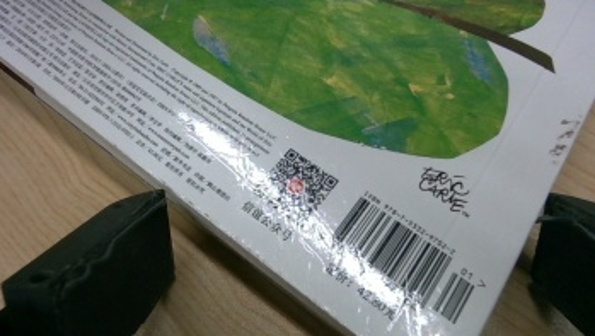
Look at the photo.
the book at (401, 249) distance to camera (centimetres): 8.2
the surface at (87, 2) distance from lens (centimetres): 12.2
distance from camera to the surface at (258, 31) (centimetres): 11.3
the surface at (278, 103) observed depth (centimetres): 10.2
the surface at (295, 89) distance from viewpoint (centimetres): 10.3
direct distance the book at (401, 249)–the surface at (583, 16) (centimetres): 10.1
